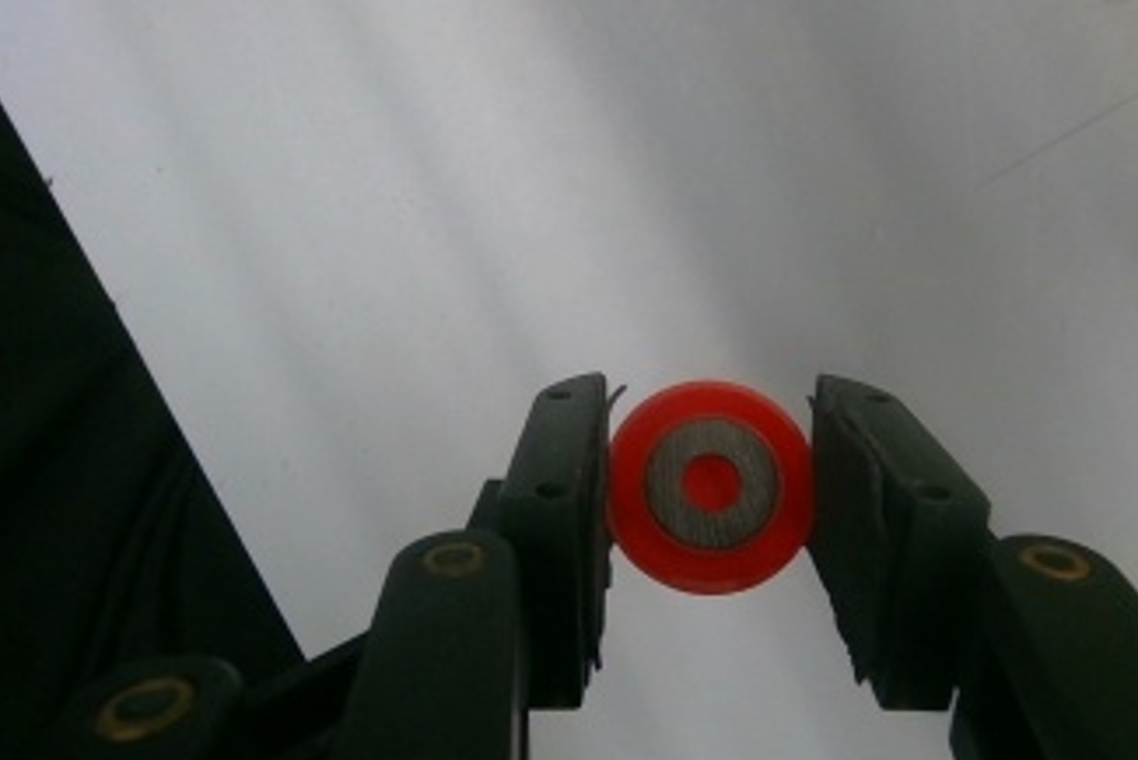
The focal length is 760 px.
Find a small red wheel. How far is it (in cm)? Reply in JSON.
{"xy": [709, 453], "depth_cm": 8.9}
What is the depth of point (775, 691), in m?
0.19
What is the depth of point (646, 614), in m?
0.19
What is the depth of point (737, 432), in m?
0.09
